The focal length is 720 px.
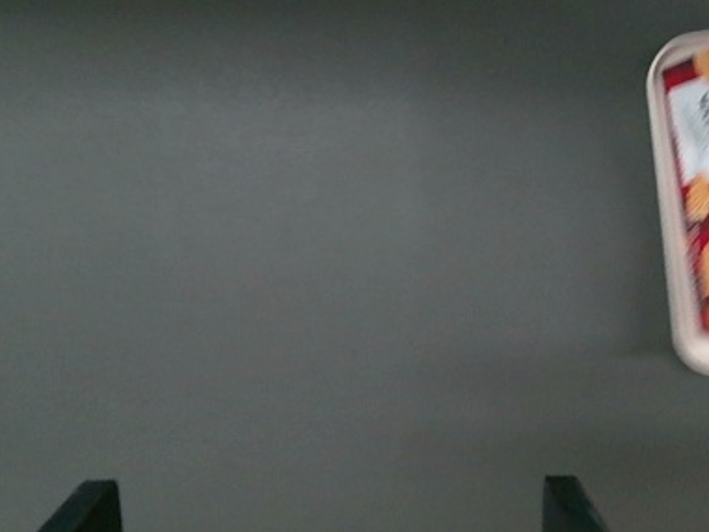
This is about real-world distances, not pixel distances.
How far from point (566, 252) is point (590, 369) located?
0.322ft

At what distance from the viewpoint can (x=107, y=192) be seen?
62.0 centimetres

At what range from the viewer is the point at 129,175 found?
2.021 ft

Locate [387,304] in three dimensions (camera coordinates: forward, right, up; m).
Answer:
(0.599, 0.028, -0.031)

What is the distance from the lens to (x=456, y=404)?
1.966ft

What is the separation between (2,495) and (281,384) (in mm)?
276

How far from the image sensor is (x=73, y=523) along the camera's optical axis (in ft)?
0.425

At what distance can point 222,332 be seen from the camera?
61.8 cm

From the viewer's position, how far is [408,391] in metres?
0.603

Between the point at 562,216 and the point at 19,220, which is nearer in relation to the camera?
the point at 562,216

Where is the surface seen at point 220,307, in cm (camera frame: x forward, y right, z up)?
(61.6, -11.3, -3.5)

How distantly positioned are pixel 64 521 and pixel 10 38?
0.594m

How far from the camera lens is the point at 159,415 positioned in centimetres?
63.1

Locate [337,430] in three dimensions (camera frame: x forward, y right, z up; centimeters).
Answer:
(61.3, -1.4, -13.9)

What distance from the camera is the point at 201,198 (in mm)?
610

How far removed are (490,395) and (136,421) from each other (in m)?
0.305

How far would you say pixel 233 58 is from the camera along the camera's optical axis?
0.597 m

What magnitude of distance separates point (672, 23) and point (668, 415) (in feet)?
1.032

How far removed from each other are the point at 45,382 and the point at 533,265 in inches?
17.00

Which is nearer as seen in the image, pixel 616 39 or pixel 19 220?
pixel 616 39

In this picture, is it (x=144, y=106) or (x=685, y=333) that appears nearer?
(x=685, y=333)
